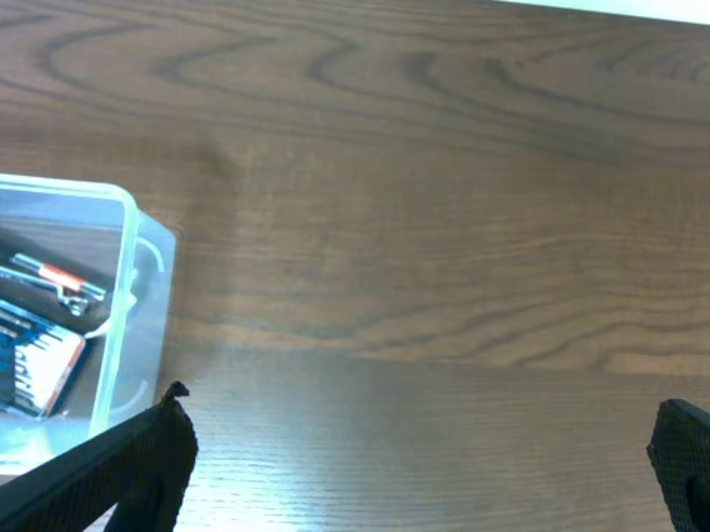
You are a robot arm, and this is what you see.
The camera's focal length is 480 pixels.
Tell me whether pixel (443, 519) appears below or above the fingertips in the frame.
In the frame, pixel (443, 519) is below the fingertips.
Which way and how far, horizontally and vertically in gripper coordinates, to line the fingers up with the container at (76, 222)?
Move the gripper 11.6 inches left and 2.6 inches down.
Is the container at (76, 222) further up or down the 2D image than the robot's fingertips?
In the 2D image, the container at (76, 222) appears further up.
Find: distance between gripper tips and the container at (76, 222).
My estimate: 17.0 inches.
